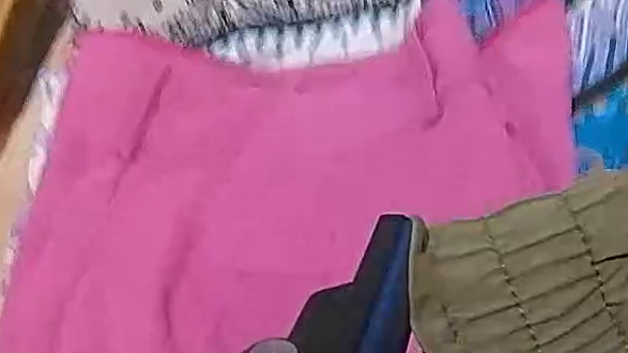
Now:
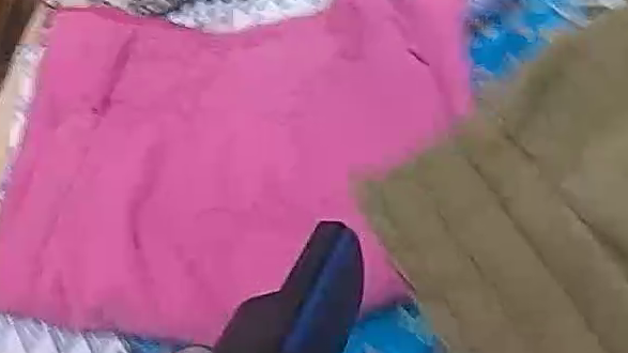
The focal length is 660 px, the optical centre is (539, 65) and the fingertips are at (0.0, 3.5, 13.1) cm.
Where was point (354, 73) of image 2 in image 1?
[430, 139]
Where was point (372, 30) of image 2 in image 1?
[453, 85]
